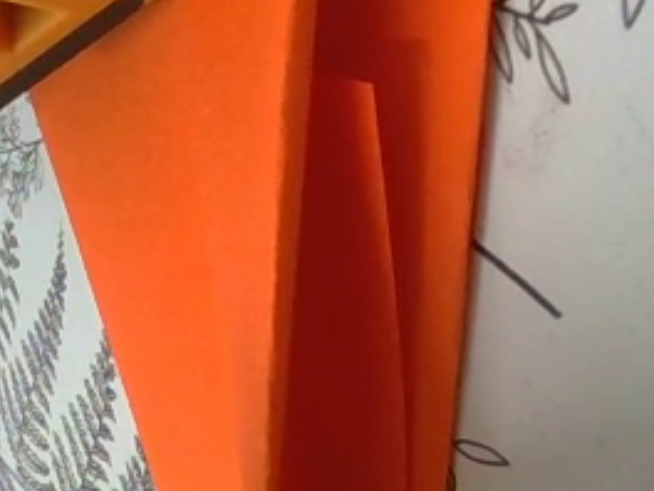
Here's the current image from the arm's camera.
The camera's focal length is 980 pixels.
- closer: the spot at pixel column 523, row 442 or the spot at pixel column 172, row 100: The spot at pixel column 523, row 442.
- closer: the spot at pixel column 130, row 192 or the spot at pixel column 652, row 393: The spot at pixel column 652, row 393.
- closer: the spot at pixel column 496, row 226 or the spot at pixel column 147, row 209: The spot at pixel column 496, row 226.
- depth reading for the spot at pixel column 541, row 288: 72 millimeters.
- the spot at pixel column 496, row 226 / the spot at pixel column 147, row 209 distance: 53 millimeters.
